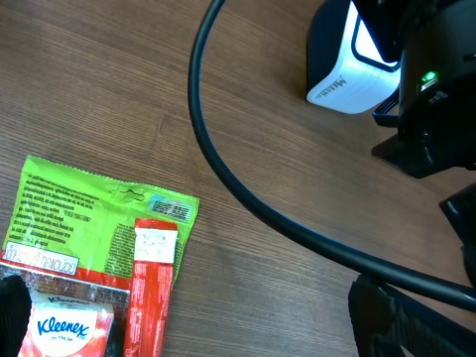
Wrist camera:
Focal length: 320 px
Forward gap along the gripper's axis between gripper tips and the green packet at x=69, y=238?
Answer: 11.5cm
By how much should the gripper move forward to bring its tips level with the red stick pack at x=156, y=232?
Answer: 13.2cm
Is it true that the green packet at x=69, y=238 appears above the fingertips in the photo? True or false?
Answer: True
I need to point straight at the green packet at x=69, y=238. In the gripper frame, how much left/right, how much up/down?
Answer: Left by 8.5cm / down by 6.6cm
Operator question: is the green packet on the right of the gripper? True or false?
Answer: False
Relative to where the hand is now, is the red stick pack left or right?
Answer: Left
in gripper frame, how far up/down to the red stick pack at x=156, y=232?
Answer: Down by 7.3cm
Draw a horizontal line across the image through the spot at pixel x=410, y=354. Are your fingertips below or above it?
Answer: Above
